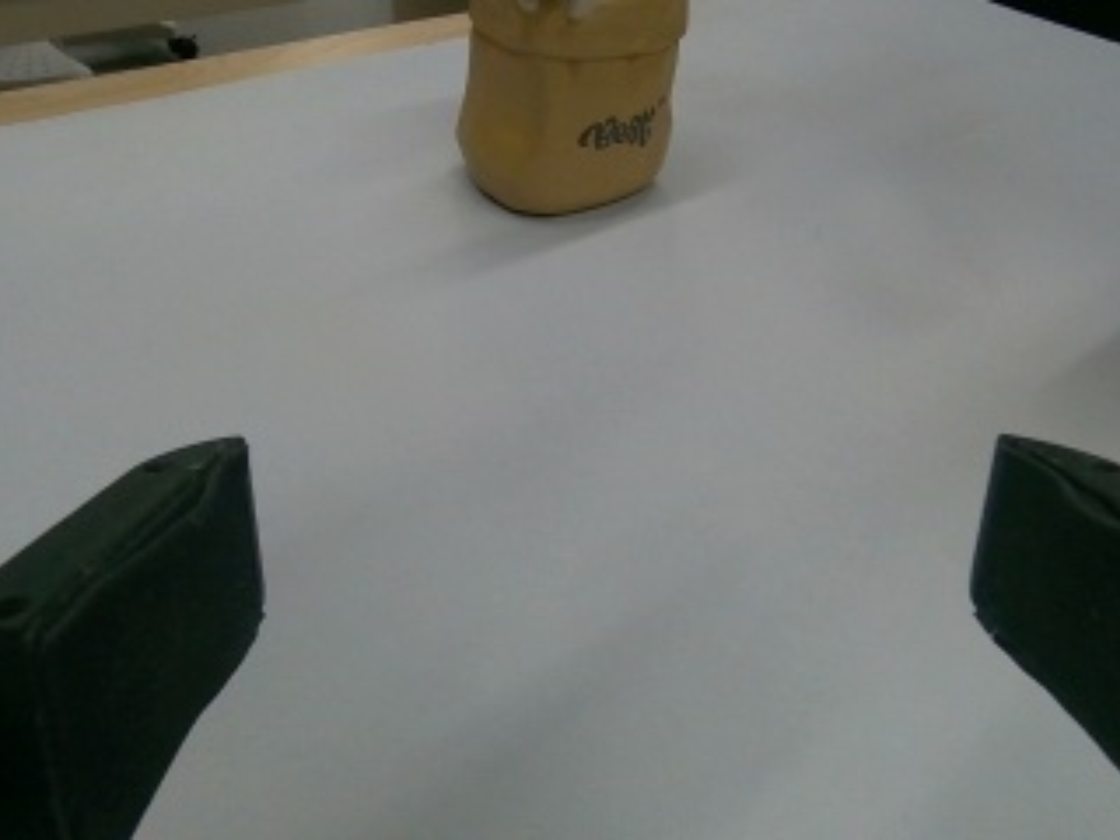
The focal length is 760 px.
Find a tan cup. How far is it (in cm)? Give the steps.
Pixel: (568, 117)
Edges: (463, 106), (670, 106)
Size in pixels = 670 − 463 = 207 px
Physical size ≈ 7.8 cm
Distance = focal length × physical size ÷ size in pixels = 760 × 7.8 ÷ 207 = 28.6 cm
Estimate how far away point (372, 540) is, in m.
0.185
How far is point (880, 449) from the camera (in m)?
0.217
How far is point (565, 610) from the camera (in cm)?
17.4
